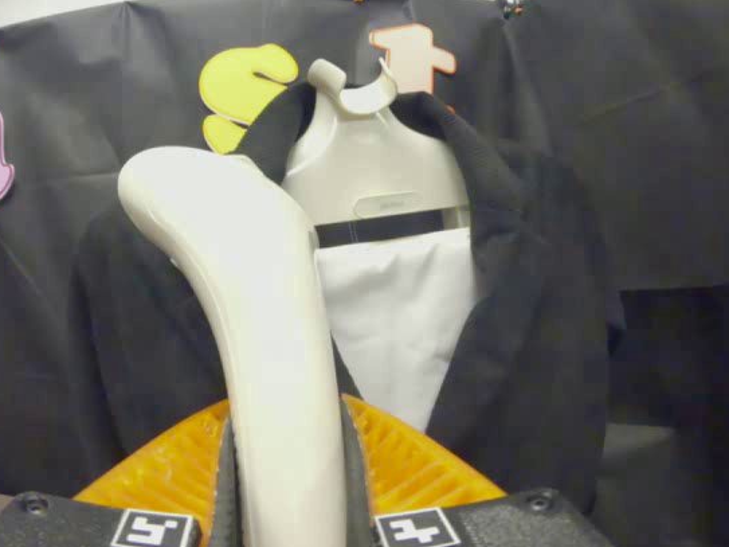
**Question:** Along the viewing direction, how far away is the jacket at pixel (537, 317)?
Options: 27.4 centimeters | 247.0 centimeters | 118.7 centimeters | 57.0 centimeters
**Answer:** 27.4 centimeters

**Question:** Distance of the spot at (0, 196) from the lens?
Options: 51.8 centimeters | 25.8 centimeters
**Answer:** 51.8 centimeters

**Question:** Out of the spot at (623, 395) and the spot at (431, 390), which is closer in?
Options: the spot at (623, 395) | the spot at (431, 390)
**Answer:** the spot at (431, 390)

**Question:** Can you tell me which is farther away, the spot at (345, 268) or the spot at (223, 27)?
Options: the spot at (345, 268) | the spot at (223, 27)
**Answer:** the spot at (223, 27)

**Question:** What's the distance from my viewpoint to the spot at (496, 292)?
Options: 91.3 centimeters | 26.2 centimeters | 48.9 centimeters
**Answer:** 26.2 centimeters

